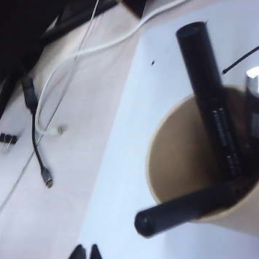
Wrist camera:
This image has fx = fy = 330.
Distance of the black marker @ 209,84 relative to pixel 222,217?
(1) 6 cm
(2) 3 cm
(3) 2 cm
(4) 4 cm
Answer: (1) 6 cm
Is it the case that pixel 14,110 is closer to the camera than the black marker @ 209,84?
(1) Yes
(2) No
Answer: (2) No
Compute the depth of pixel 222,217 in camera coordinates.
(1) 8 cm
(2) 2 cm
(3) 4 cm
(4) 15 cm
Answer: (4) 15 cm
